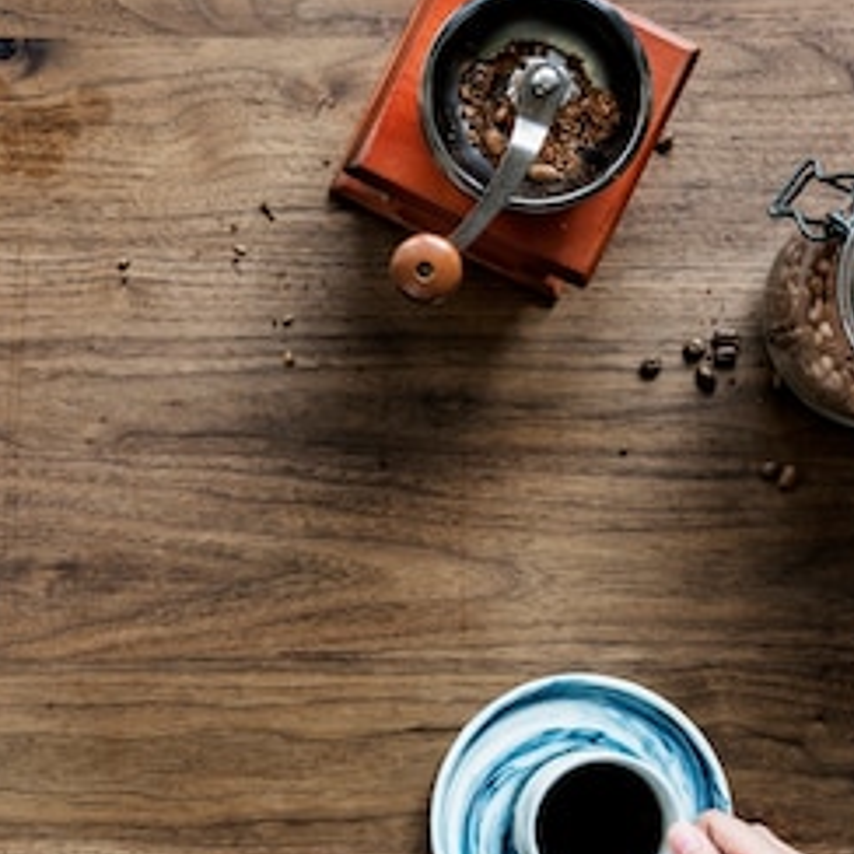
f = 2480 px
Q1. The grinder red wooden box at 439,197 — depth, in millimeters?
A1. approx. 1081 millimeters

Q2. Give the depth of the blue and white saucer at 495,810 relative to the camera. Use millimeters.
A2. approx. 1094 millimeters

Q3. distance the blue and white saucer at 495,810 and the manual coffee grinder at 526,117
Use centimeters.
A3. approx. 30.7 centimeters

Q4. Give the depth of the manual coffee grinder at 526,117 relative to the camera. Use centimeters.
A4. approx. 100.5 centimeters

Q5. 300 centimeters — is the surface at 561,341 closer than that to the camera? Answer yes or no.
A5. yes

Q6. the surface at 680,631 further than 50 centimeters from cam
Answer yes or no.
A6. yes

